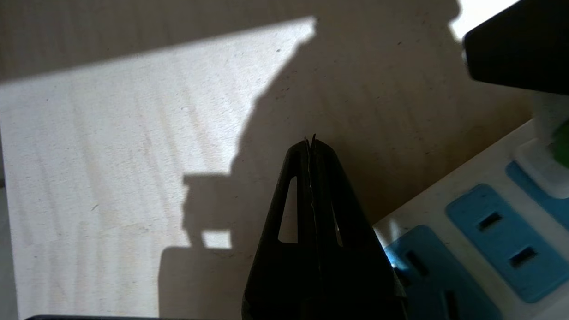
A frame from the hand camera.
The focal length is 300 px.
> How far away from the viewer does the spot at pixel (58, 188) sit (cm)? Digits only.
14.0
> What's the 3D distance the spot at pixel (238, 41) to the spot at pixel (31, 184) (cm)? Digits only.
11.8
> depth from camera for the spot at pixel (238, 41)
(in cm) Digits only.
14.2
> What's the depth to the spot at pixel (269, 33) (cm)? Digits only.
14.1
> What is the depth value of the spot at pixel (31, 184) (cm)? Digits only.
14.1
> Depth to the spot at pixel (243, 80), please. (in cm) Digits only.
13.9
> Give an estimate of the distance between the spot at pixel (312, 23) and the spot at pixel (176, 111). (in cm) Digits only.
7.5
